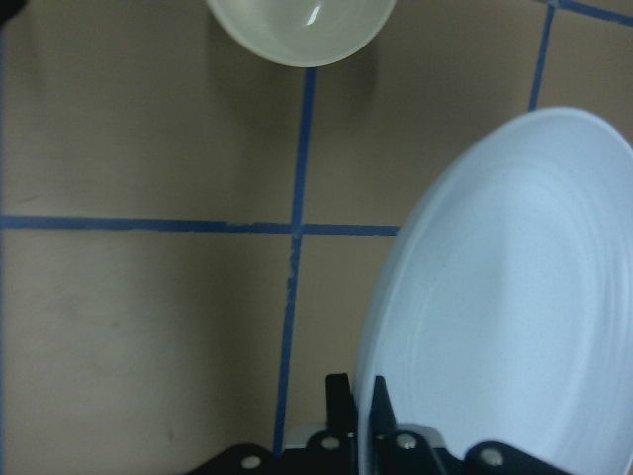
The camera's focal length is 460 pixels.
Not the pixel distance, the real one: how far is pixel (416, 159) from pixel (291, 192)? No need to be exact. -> About 0.13 metres apart.
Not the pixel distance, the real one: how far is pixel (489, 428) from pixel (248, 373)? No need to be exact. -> About 0.27 metres apart.
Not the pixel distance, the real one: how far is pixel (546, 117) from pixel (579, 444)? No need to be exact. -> About 0.17 metres apart.
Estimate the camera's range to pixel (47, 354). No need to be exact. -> 0.38 metres from the camera.
